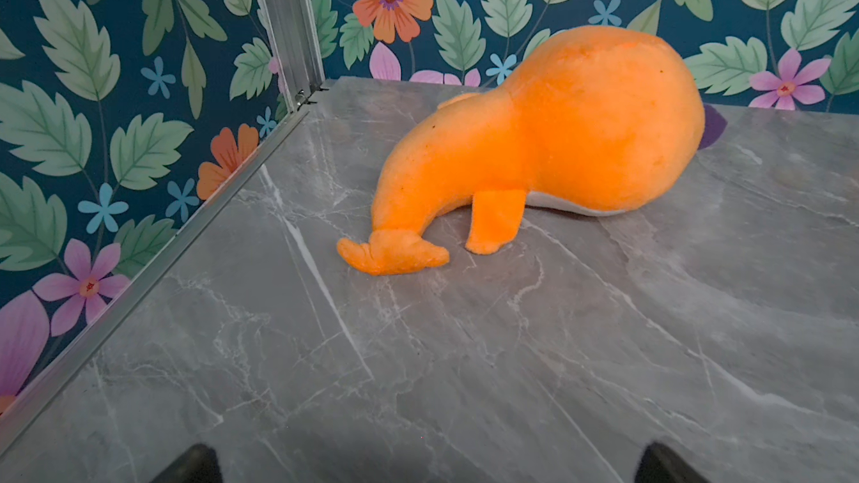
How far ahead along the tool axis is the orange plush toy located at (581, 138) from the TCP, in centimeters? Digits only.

16.0

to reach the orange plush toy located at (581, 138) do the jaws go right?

Yes.

